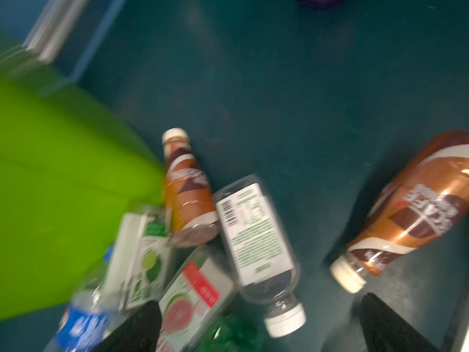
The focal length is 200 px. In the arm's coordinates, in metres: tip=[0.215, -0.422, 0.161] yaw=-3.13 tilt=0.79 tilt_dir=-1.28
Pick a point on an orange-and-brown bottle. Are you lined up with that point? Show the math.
Orange-and-brown bottle: at (461, 164)
Spot straight below the gripper: (284, 279)
Error right in the image ~ 0.148 m
Error up in the image ~ 0.086 m
Image right, in the arm's axes = (cos(yaw), sin(yaw)) = (cos(-3.13), sin(-3.13)) = (-1.000, -0.012)
Image up, in the arm's axes = (-sin(yaw), cos(yaw)) = (0.012, -1.000)
Move = error right * image right + error up * image up = 0.148 * (-1.000, -0.012) + 0.086 * (0.012, -1.000) = (-0.147, -0.088) m
Goal = tip + move = (0.215, -0.422) + (-0.147, -0.088) = (0.068, -0.510) m
Length of the move = sqrt((-0.147)**2 + (-0.088)**2) = 0.171 m
Lined up (within 0.02 m)? 0.171 >= 0.02, so no
